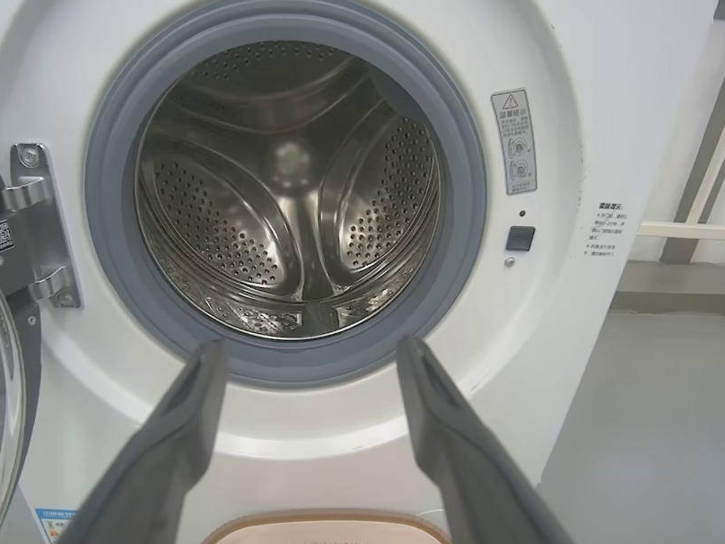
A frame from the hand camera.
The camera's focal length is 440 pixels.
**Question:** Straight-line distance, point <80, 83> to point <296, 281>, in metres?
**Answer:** 0.519 m

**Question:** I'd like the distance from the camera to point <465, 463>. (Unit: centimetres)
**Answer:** 7.0 cm

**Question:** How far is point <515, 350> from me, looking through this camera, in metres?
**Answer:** 0.435 m

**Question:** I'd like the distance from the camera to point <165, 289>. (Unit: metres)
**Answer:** 0.419 m

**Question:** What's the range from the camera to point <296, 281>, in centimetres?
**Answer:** 79.7 cm

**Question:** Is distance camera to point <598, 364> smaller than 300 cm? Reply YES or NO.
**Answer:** YES

